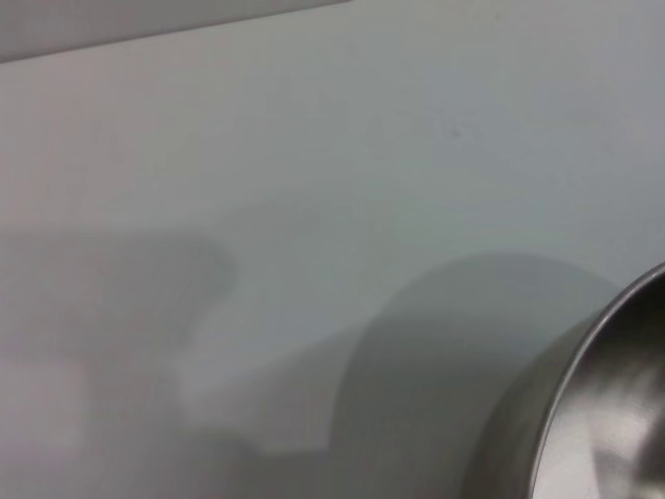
nearer the camera? the surface at 464,38 or the surface at 63,342
Answer: The surface at 63,342 is in front.
does the camera sit more than 120mm from the surface at 397,218
Yes or no?
Answer: yes
Order the surface at 277,96 and the surface at 176,265 by distance to the camera: which is closest?
Answer: The surface at 176,265 is nearer.
Based on this photo, what's the distance between the surface at 94,319 and the surface at 63,342 in millimetres?
Answer: roughly 14mm
Determine the distance from the surface at 397,218 to the surface at 277,96. I need it in millimetres.
Answer: Looks like 88mm.
Find the distance between the surface at 94,319 and the camera. I need it in millimetres.
Answer: Its depth is about 255mm.
Range to the surface at 92,215 in millimetres?
Answer: I'd say 275mm.
